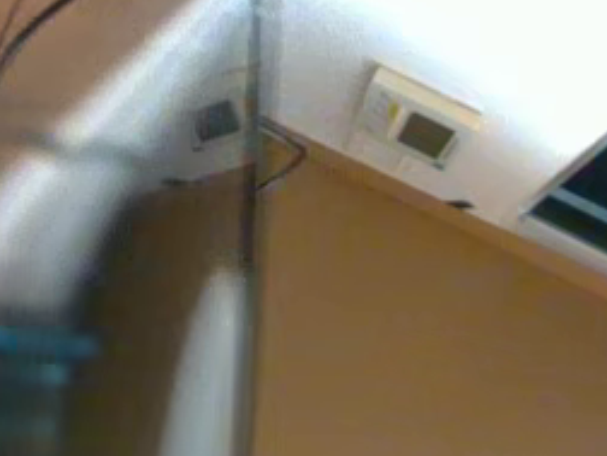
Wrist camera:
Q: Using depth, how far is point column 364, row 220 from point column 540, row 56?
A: 361 millimetres
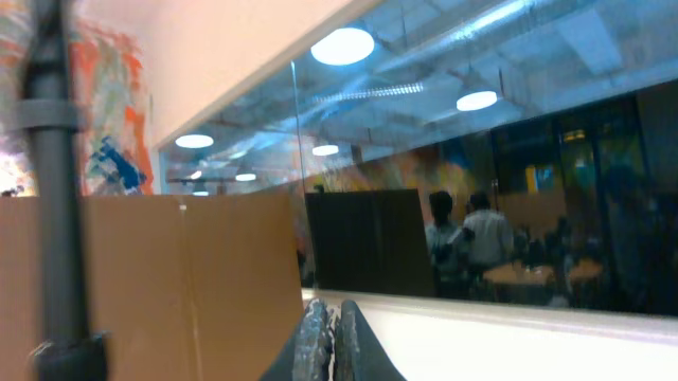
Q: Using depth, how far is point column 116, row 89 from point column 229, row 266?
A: 1897 millimetres
